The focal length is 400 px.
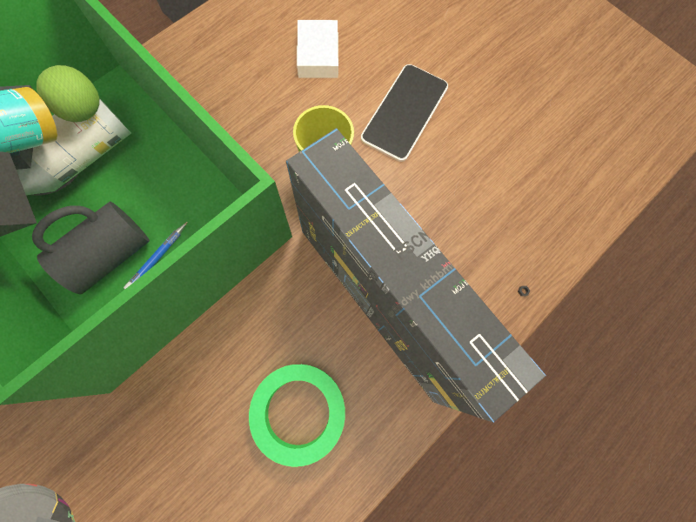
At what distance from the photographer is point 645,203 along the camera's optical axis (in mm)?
585

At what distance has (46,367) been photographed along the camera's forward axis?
33.9cm

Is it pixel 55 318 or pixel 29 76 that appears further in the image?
pixel 29 76

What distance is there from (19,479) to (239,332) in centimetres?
29.7

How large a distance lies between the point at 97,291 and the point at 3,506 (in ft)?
1.18

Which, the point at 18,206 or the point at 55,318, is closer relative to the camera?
the point at 18,206

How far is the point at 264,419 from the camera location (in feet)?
1.53

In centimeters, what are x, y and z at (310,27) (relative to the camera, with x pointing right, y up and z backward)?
(-5.9, 36.1, -61.5)

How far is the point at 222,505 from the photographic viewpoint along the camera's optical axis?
46.4 centimetres

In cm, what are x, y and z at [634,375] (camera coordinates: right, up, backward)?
(80.9, -32.3, -112.1)

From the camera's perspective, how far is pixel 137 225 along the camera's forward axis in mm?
544

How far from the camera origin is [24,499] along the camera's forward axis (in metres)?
0.21

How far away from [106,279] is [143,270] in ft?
0.18

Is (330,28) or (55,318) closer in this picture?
(55,318)

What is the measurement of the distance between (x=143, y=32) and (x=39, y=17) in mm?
1055

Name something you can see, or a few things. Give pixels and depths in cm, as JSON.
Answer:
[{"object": "box", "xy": [317, 49], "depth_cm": 60.5}, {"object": "pen", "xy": [157, 254], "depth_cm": 52.7}, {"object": "mug", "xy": [88, 245], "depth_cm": 47.1}]

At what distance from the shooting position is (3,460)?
0.47 metres

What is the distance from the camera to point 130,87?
604 millimetres
